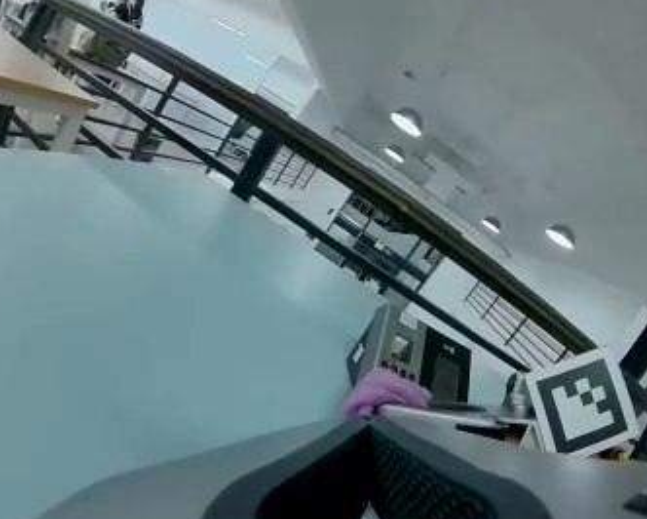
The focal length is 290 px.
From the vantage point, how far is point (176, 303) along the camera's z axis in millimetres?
293

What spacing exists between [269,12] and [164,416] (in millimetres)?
5994

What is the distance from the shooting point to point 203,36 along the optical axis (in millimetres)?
4609

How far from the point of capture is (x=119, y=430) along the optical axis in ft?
0.497

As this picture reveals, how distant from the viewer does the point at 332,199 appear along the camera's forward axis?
734.9 centimetres

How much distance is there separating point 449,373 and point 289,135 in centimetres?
75.0

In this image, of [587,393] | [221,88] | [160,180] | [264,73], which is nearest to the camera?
[587,393]

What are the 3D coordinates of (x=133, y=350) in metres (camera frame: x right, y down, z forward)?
(-0.151, 0.069, 0.212)

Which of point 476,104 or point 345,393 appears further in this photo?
point 476,104

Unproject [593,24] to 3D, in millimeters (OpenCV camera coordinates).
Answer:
(2313, -2188, 1534)

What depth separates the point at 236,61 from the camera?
15.689 ft

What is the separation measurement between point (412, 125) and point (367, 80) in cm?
148.4

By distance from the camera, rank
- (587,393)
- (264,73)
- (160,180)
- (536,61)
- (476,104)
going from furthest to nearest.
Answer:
1. (264,73)
2. (476,104)
3. (536,61)
4. (160,180)
5. (587,393)

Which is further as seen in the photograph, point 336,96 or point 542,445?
point 336,96

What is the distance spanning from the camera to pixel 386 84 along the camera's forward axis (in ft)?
14.511

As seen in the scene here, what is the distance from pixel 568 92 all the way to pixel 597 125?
53.7 centimetres

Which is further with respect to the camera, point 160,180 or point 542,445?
point 160,180

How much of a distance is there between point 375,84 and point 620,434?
18.155 feet

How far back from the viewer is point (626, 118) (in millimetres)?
1947

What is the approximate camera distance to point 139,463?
0.141m

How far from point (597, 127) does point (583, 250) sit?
8.302ft

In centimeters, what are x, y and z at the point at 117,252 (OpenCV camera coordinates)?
(-22.7, -0.8, 30.0)

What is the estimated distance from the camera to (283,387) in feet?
0.901
